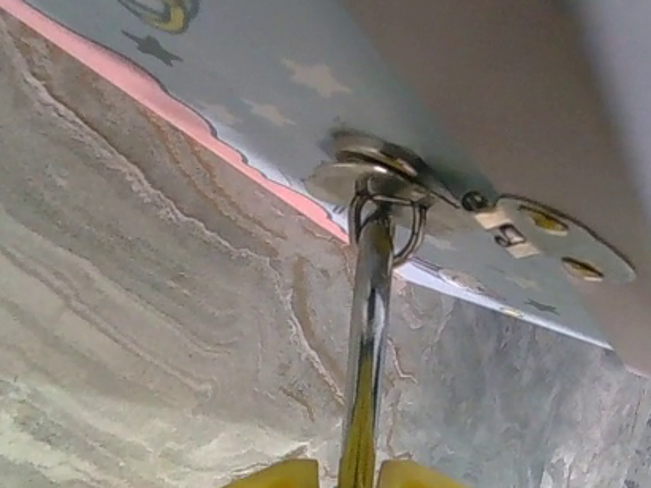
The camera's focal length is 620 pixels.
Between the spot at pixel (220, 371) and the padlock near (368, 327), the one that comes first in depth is the padlock near (368, 327).
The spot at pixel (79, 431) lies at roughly 4 inches from the camera.
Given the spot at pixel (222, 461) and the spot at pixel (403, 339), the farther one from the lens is the spot at pixel (403, 339).
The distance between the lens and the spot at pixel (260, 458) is 5 inches.
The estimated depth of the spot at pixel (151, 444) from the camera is 4 inches.
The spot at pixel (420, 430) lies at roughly 8 inches from the camera.
